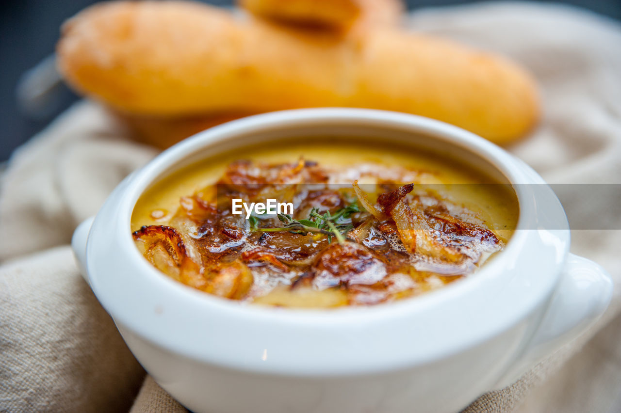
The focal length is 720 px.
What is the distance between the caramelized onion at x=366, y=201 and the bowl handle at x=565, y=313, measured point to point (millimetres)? Around 57 mm
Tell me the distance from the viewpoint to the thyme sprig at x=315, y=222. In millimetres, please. Around 187 mm
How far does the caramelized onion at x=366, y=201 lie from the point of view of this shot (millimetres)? Around 191 mm
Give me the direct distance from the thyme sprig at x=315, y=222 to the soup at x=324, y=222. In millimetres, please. Around 6 mm
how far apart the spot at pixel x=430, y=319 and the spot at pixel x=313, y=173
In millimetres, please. Around 79 mm
